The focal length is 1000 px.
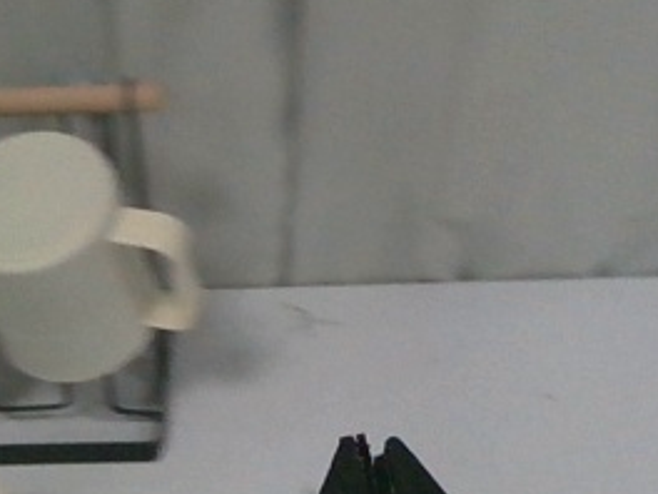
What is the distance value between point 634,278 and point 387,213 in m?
0.18

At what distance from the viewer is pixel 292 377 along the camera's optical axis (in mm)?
566

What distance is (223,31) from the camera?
50.9 cm

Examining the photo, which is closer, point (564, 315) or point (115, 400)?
point (115, 400)

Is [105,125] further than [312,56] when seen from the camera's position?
No

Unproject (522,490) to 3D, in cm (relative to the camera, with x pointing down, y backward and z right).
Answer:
(12.0, -49.9, 9.4)

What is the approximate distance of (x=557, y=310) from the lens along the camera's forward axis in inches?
24.77

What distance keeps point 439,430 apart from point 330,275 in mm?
142

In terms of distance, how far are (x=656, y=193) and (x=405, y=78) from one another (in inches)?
7.14

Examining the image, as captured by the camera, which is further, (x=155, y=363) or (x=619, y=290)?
(x=619, y=290)

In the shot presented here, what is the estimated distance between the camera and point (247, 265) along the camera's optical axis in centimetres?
62.0

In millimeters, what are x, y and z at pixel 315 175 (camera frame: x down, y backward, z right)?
(-41, -569, -9)

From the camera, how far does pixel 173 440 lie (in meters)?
0.52

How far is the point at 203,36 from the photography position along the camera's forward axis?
1.672ft

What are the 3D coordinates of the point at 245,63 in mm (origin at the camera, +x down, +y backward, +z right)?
(-97, -522, -45)

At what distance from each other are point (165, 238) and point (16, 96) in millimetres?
115

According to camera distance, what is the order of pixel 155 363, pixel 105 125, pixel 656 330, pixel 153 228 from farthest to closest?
pixel 656 330, pixel 155 363, pixel 105 125, pixel 153 228

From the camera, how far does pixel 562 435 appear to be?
0.53 metres

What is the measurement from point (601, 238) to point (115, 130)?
31.5 centimetres

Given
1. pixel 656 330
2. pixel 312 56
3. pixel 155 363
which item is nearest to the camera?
pixel 312 56

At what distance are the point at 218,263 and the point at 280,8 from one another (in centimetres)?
17.9

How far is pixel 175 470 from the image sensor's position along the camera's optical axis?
498 millimetres

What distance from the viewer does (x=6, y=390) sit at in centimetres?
52.7
